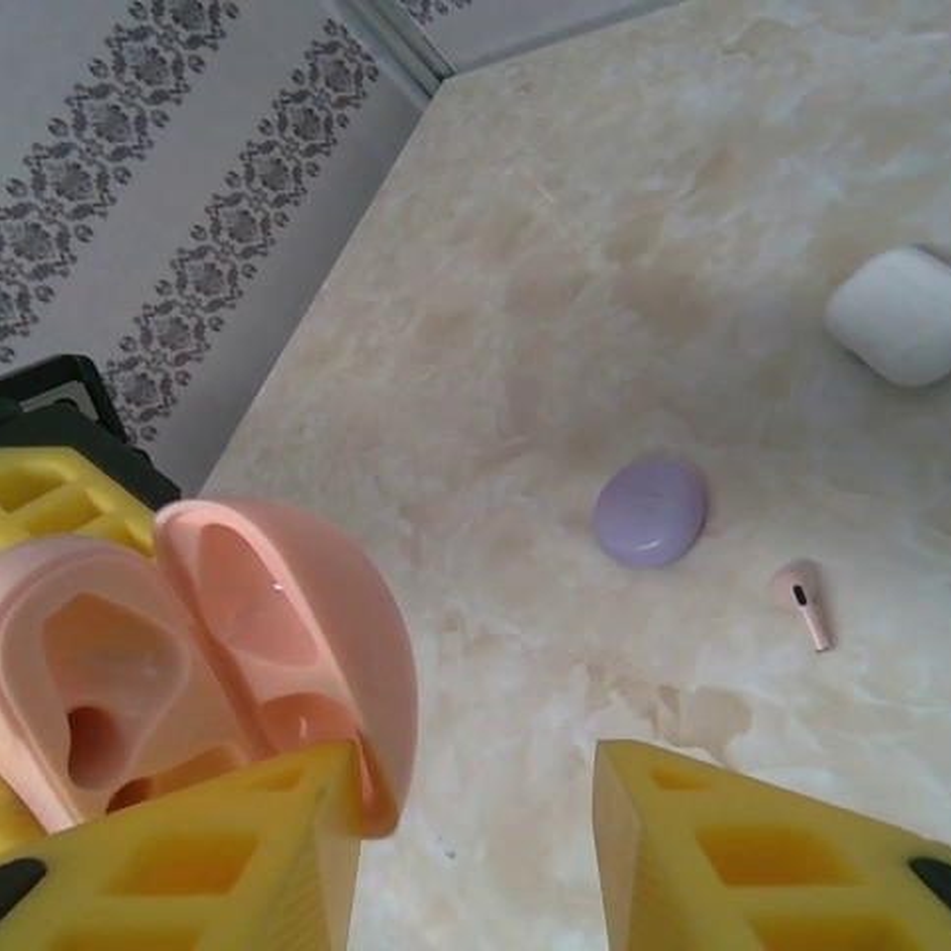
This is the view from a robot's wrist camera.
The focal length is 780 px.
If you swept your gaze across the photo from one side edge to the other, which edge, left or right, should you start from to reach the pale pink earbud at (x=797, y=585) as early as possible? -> right
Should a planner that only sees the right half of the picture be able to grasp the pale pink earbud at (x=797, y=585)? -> yes
